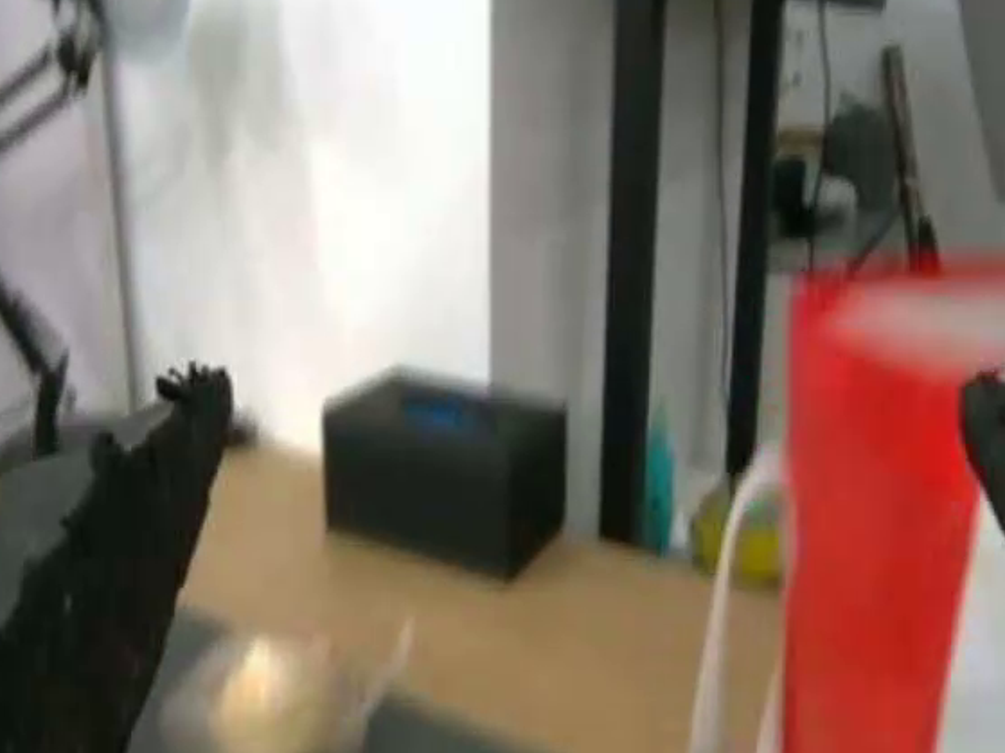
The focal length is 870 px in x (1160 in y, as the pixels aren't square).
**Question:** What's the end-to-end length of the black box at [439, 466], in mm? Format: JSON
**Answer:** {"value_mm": 233}

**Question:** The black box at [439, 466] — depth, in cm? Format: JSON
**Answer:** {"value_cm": 76.9}

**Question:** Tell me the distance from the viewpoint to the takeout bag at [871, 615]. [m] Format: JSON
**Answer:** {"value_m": 0.216}

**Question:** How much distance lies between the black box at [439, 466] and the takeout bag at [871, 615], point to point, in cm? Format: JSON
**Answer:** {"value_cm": 57.6}

